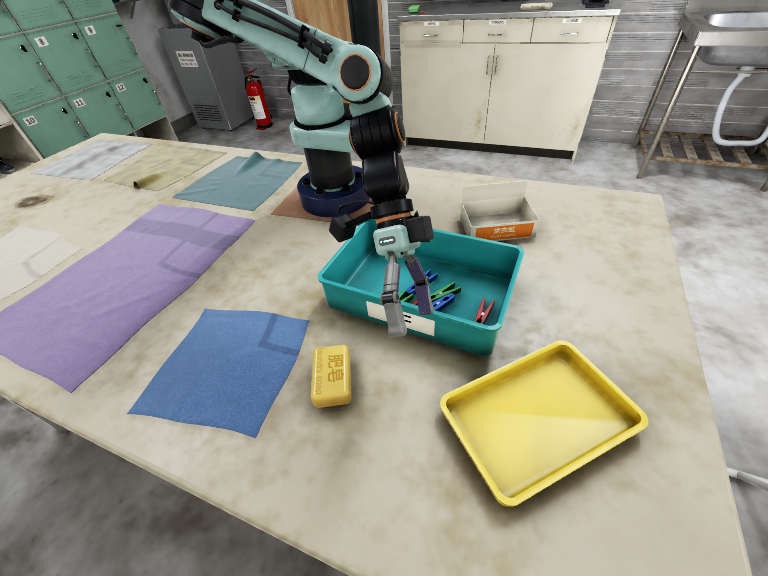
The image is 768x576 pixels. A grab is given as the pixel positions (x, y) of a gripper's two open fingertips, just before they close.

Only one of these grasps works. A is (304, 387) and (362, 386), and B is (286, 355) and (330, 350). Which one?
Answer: A

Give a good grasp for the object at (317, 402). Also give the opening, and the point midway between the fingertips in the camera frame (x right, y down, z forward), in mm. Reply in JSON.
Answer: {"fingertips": [[307, 382], [358, 375]], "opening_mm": 72, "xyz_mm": [-71, 128, 508]}

